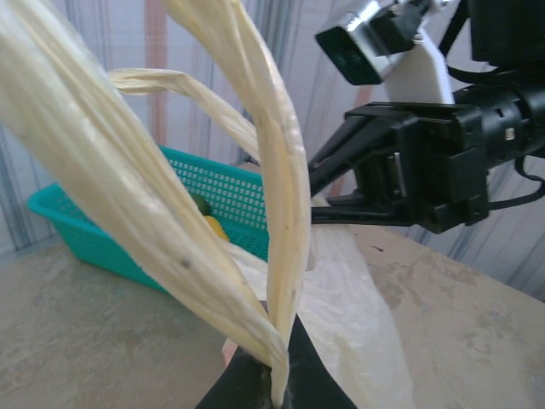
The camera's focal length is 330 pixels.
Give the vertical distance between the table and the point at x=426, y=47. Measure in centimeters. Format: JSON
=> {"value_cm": 36.9}
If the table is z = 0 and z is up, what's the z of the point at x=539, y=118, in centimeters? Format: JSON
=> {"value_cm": 34.3}
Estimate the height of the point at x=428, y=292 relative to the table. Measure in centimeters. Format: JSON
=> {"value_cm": 0.0}
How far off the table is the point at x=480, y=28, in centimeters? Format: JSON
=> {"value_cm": 38.3}
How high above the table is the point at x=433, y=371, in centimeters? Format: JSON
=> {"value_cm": 0.0}
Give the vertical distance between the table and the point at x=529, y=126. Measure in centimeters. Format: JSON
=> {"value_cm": 33.7}
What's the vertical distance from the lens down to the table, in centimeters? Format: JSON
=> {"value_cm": 37.8}
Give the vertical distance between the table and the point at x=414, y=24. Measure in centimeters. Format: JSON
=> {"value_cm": 37.8}
